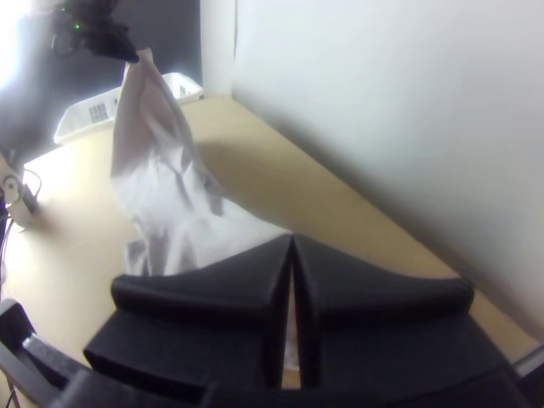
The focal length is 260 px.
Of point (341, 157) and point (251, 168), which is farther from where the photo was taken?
point (341, 157)

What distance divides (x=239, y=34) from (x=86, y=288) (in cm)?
115.5

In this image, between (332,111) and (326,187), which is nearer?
(326,187)

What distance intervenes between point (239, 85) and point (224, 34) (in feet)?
1.056

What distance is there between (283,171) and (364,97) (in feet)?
1.035

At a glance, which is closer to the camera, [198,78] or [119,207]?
[119,207]

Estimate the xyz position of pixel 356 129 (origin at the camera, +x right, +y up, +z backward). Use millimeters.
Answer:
(238, 209, -686)

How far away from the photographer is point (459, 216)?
0.505 m

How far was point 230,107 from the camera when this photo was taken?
0.738 m

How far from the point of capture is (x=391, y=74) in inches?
20.08

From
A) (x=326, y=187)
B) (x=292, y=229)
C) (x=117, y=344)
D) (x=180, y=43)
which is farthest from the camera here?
(x=180, y=43)

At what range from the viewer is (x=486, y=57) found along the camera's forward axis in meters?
0.300

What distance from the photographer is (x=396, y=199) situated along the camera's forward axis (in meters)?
0.661

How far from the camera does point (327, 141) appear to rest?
810mm

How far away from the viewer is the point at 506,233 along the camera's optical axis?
0.400 meters

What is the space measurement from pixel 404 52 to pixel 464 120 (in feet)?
0.672

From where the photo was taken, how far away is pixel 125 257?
35.9 cm

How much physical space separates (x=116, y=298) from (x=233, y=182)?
18.46 inches

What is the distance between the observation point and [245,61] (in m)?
1.056

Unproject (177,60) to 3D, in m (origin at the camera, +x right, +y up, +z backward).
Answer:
(-0.660, 0.936, -1.462)

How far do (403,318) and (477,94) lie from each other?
54.2 centimetres

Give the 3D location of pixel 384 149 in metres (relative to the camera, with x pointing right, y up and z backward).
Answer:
(0.298, 0.141, -0.628)

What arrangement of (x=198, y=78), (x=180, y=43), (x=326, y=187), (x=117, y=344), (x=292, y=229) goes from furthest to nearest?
(x=198, y=78) > (x=180, y=43) > (x=326, y=187) > (x=292, y=229) > (x=117, y=344)
